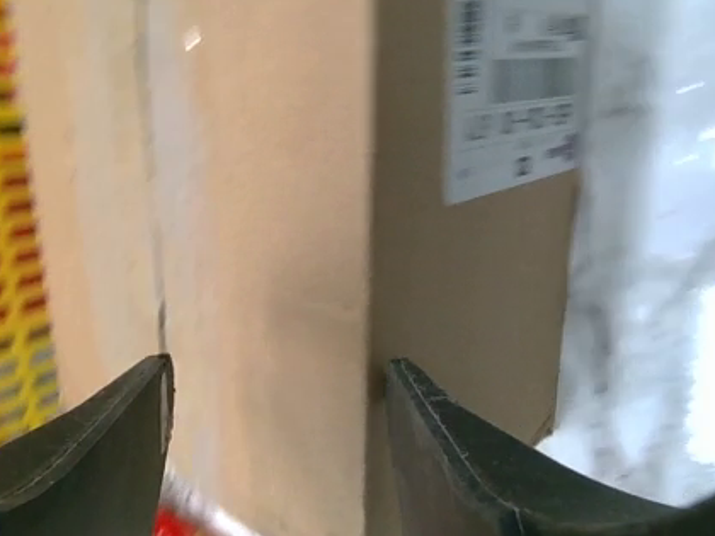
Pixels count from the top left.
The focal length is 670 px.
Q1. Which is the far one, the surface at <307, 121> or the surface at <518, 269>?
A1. The surface at <518, 269>.

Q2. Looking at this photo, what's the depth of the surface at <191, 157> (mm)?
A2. Roughly 178 millimetres.

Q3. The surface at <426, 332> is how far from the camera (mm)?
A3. Roughly 162 millimetres.

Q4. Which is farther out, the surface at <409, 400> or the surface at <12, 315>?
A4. The surface at <12, 315>.

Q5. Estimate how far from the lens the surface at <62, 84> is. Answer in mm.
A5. Roughly 213 millimetres.

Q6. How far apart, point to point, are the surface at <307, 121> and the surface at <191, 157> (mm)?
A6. Roughly 48 millimetres.

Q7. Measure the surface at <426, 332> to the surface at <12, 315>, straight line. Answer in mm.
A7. Roughly 301 millimetres.

